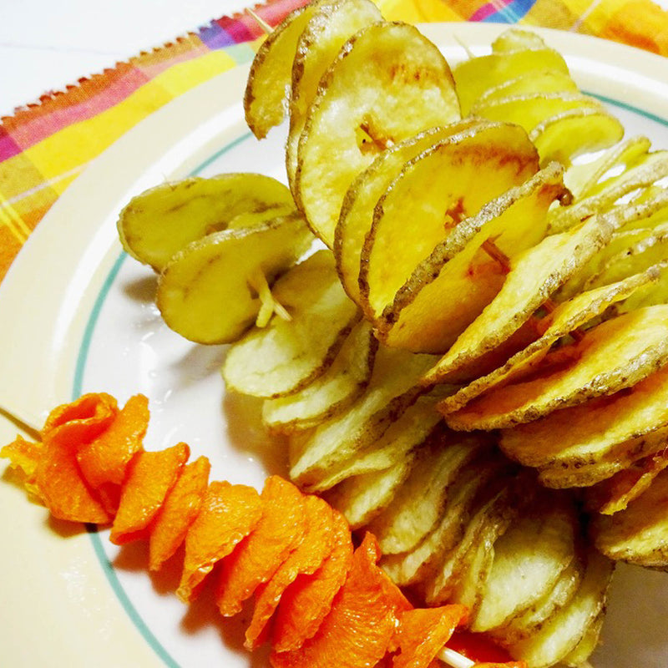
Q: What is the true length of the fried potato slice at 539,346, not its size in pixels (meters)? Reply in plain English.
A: The length of the fried potato slice at 539,346 is about 0.057 m.
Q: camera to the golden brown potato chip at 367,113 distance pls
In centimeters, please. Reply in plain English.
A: The golden brown potato chip at 367,113 appears at a camera distance of 28.9 cm.
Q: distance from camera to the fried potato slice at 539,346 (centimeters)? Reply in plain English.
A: In camera coordinates, the fried potato slice at 539,346 has a depth of 24.9 cm.
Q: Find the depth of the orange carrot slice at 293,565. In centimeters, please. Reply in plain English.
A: The estimated depth of the orange carrot slice at 293,565 from the camera is 28.5 cm.
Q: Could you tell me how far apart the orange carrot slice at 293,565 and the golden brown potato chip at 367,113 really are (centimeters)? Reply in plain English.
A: As the crow flies, the orange carrot slice at 293,565 to the golden brown potato chip at 367,113 is 11.6 cm.
